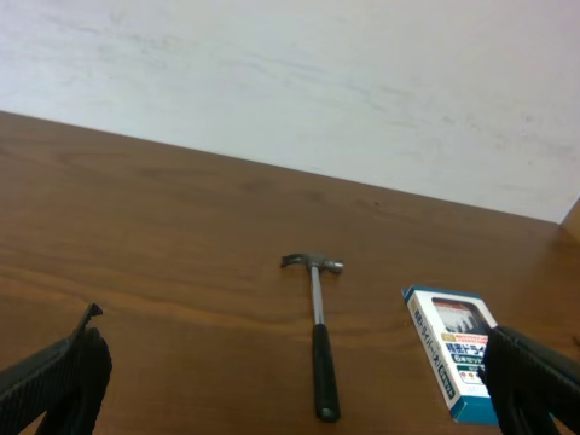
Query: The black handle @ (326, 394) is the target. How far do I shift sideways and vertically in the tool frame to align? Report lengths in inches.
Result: 0.9 to the right, then 6.3 down
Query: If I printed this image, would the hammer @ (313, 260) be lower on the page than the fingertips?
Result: no
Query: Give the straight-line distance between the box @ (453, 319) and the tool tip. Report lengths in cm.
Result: 31.2
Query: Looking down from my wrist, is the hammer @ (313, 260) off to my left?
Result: no
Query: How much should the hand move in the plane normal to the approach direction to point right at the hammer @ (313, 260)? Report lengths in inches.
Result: 0.8 to the right, then 5.6 down
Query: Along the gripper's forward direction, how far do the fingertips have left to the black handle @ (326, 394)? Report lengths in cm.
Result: 12.9
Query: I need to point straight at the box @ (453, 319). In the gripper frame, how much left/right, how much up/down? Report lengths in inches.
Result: 5.8 to the right, then 6.6 down
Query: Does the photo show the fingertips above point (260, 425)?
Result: yes
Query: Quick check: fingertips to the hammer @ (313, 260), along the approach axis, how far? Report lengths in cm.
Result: 28.4
